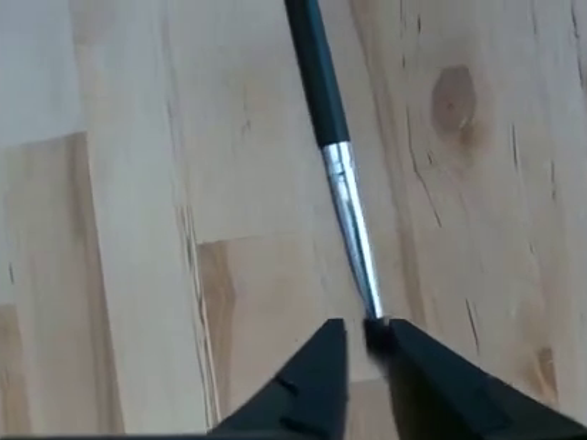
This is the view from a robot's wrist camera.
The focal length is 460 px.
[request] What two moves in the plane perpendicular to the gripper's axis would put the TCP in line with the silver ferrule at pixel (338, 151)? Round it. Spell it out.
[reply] left one centimetre / up four centimetres
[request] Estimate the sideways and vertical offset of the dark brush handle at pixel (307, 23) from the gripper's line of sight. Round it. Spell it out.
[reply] left two centimetres / up seven centimetres
